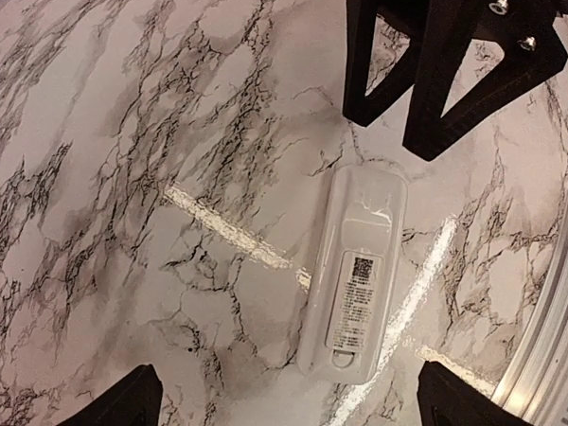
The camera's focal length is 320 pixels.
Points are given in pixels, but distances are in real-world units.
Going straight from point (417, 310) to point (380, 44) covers 21 centimeters.
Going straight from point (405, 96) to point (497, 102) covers 13 centimeters.
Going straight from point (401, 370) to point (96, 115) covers 30 centimeters.
